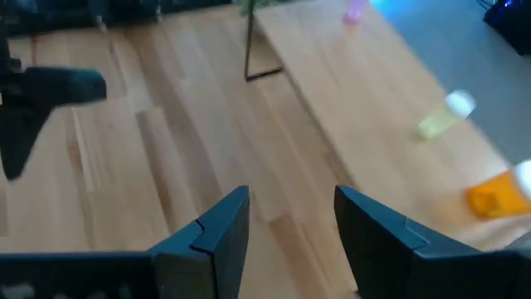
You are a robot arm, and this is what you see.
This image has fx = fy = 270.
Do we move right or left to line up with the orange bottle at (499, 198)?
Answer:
right
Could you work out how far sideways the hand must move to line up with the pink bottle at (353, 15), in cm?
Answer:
right: 11.0 cm
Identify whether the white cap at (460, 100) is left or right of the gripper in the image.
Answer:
right
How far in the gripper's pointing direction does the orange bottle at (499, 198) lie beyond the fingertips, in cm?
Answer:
13.0 cm
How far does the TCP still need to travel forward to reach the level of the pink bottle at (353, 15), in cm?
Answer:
34.8 cm
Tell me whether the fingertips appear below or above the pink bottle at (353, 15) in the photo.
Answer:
below
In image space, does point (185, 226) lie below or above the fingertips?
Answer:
below
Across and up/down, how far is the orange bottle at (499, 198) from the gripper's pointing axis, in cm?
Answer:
right: 21.0 cm / down: 7.9 cm
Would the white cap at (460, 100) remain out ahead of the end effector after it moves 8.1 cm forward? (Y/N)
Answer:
Y
